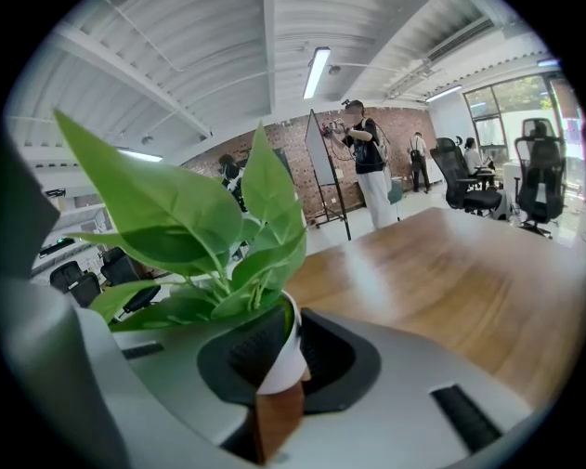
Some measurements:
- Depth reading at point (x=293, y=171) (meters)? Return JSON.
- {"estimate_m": 3.00}
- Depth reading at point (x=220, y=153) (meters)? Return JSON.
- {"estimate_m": 2.72}
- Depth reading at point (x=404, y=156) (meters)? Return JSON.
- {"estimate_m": 3.09}
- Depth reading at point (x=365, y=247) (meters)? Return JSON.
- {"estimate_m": 0.33}
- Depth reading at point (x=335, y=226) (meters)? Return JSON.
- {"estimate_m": 2.66}
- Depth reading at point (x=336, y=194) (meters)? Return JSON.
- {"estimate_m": 3.20}
